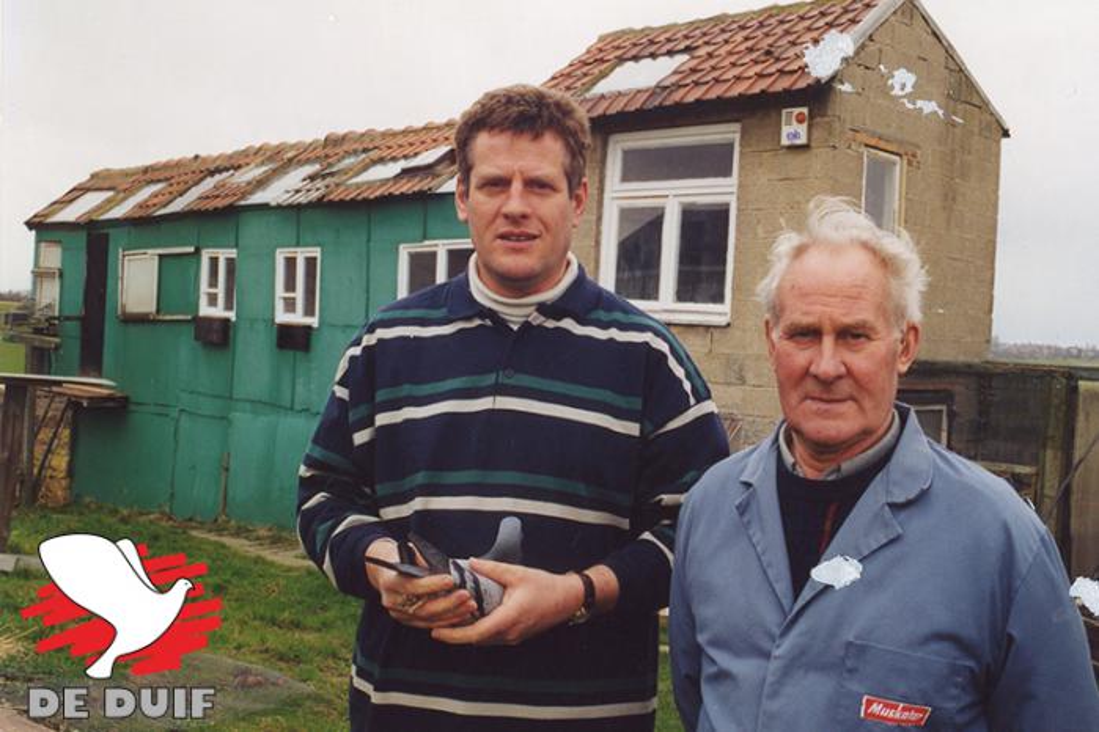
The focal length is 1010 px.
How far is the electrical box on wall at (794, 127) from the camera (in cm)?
506.2
